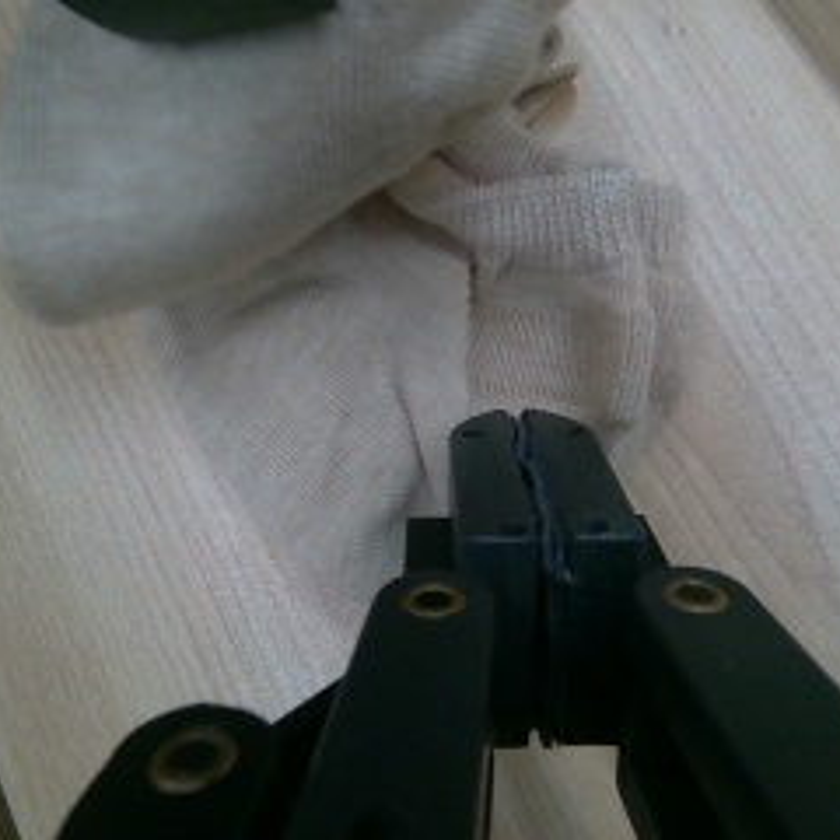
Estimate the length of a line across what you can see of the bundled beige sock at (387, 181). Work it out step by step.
Physical size ≈ 8.4 cm
Endpoints: (159, 338), (566, 59)
Size in the image = √((566 − 159)² + (338 − 59)²) = 493 px
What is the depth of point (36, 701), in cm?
11.7
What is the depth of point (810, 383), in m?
0.115
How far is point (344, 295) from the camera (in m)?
0.113
